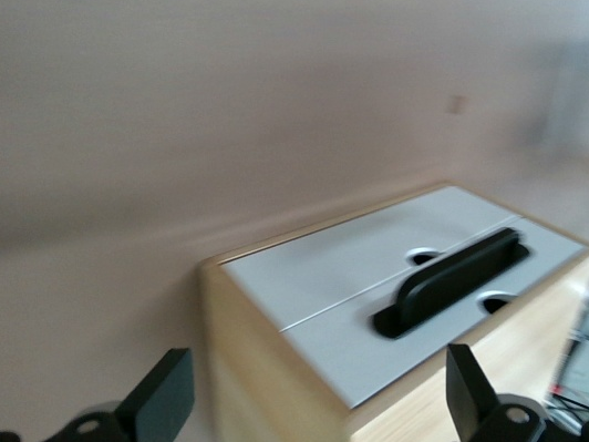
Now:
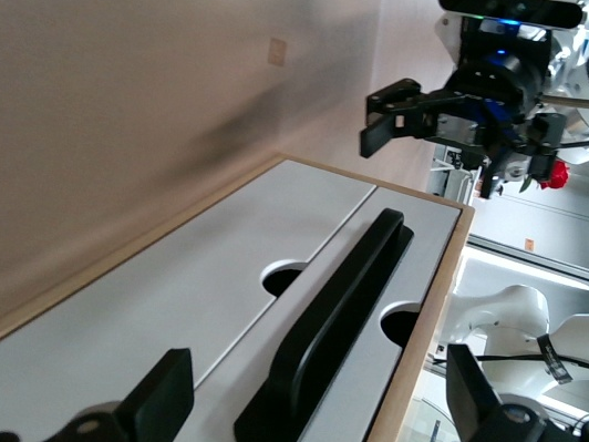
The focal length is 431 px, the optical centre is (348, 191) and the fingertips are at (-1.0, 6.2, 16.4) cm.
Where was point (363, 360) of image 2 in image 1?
[456, 314]
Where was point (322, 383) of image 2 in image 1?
[425, 314]
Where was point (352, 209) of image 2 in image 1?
[489, 227]
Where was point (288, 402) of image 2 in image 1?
[399, 313]
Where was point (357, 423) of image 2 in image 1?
[439, 340]
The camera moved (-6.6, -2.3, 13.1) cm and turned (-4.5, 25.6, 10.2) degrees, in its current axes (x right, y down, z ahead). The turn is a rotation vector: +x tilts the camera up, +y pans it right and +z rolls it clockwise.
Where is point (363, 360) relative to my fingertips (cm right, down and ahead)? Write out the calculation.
Match in image 1: (456, 314)
Lens distortion: small
With the camera's turn undone = (456, 314) rotated by (4.5, -25.6, -10.2) degrees = (277, 273)
Parallax in y = 273 - 360 = -87 px
Pixels from centre = 273 - 191 = 82 px
Depth = (focal length * move down - pixels from centre * move ahead) / parallax = (431 * (-2.3) - 82 * 13.1) / (-87) = (-991.3 - 1074.2) / (-87) = -2065.5 / (-87) = 23.7 cm
Right of the camera = (x - centre x) * depth / focal length = (363 - 348) * 23.7 / 431 = 0.8 cm
Down from the camera = (y - centre y) * depth / focal length = (360 - 191) * 23.7 / 431 = 9.3 cm
From the fingertips = (right, down, depth) - fingertips = (0.8, 9.3, 23.7) - (-1.0, 6.2, 16.4) = (1.8, 3.1, 7.3) cm
Between the fingers? no
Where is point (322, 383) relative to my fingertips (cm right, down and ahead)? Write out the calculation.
Match in image 1: (425, 314)
Lens distortion: small
With the camera's turn undone = (425, 314) rotated by (4.5, -25.6, -10.2) degrees = (248, 281)
Parallax in y = 281 - 383 = -102 px
Pixels from centre = 281 - 191 = 90 px
Depth = (focal length * move down - pixels from centre * move ahead) / parallax = (431 * (-2.3) - 90 * 13.1) / (-102) = (-991.3 - 1179) / (-102) = -2170.3 / (-102) = 21.3 cm
Right of the camera = (x - centre x) * depth / focal length = (322 - 348) * 21.3 / 431 = -1.3 cm
Down from the camera = (y - centre y) * depth / focal length = (383 - 191) * 21.3 / 431 = 9.5 cm
From the fingertips = (right, down, depth) - fingertips = (-1.3, 9.5, 21.3) - (-1.0, 6.2, 16.4) = (-0.3, 3.3, 4.9) cm
Between the fingers? no
